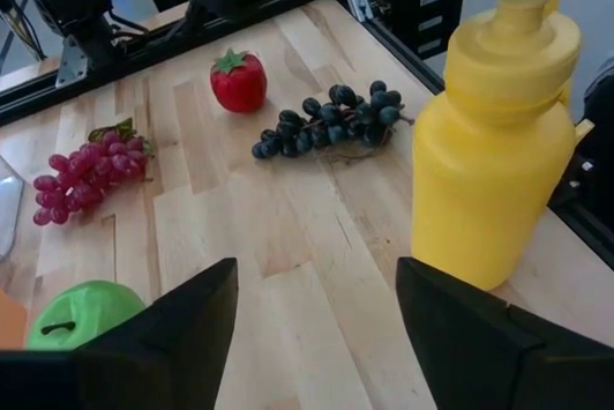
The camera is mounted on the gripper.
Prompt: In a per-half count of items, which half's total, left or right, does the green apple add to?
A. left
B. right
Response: A

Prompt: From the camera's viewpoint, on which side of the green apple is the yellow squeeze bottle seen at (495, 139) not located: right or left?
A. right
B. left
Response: B

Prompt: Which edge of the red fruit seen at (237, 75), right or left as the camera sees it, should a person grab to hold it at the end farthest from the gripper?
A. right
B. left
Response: B

